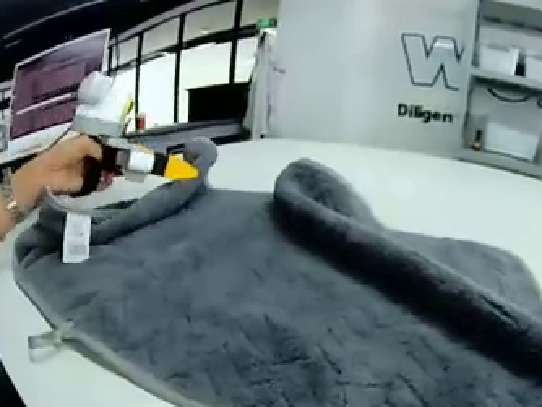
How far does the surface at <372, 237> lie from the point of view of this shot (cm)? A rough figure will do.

25 cm.

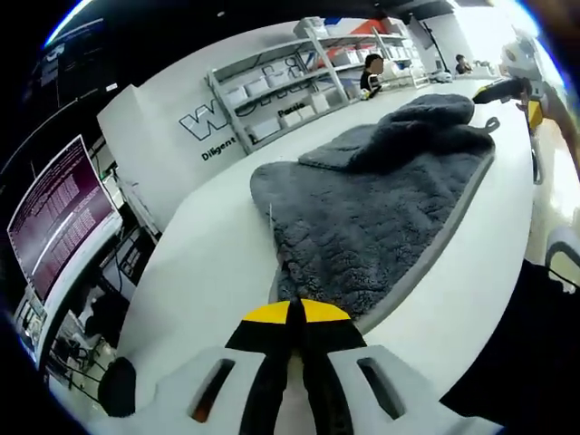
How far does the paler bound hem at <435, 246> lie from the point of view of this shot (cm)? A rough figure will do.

11 cm.

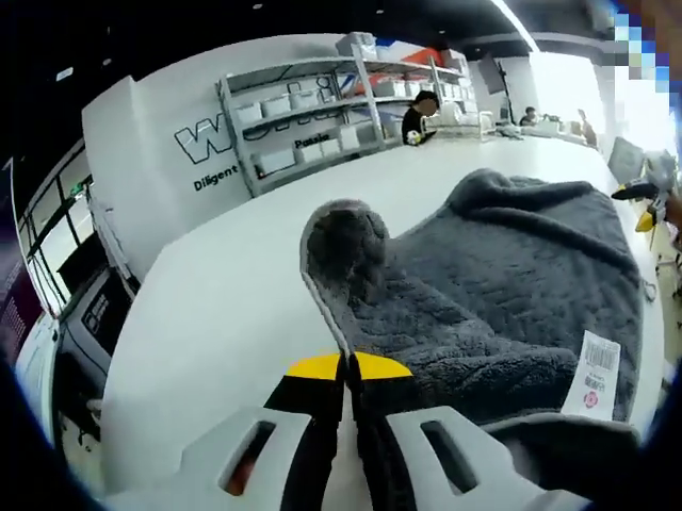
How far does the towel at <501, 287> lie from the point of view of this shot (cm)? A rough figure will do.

17 cm.

